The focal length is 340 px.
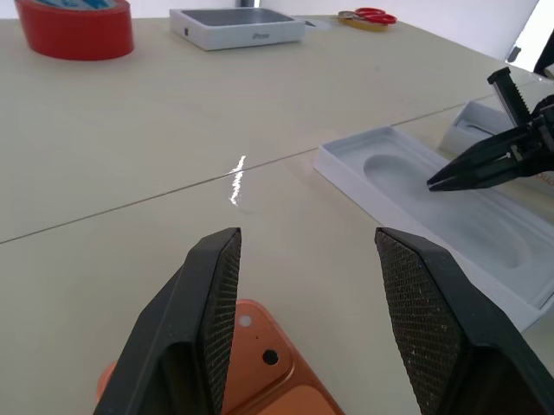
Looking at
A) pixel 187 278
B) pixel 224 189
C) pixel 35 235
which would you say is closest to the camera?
pixel 187 278

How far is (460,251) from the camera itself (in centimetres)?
23.0

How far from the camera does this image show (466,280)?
6.8cm

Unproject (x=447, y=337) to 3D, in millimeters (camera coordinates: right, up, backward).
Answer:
(31, -24, -62)

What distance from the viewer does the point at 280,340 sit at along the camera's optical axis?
144mm

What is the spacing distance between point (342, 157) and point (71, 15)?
1.079 feet

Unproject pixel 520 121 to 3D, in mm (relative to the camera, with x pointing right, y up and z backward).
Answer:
(184, 66, -255)

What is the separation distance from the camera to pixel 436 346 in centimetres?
6.5

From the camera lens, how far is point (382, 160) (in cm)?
30.6

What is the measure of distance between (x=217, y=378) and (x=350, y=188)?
0.690 feet

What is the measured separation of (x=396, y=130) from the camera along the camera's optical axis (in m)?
0.33

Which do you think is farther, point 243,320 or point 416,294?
point 243,320

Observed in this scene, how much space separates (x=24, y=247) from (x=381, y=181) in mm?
248

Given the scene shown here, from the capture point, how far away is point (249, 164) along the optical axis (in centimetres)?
27.5

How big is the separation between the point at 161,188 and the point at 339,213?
5.01 inches

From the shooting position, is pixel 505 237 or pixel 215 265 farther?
pixel 505 237

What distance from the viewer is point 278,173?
0.27 m

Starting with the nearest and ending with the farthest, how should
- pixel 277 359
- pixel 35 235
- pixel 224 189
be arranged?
1. pixel 277 359
2. pixel 35 235
3. pixel 224 189

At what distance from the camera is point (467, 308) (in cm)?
6.2

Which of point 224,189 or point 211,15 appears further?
point 211,15

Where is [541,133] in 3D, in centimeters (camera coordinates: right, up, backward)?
(17.9, 5.1, -22.8)

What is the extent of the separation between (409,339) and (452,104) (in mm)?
456

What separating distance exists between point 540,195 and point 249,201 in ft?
0.86
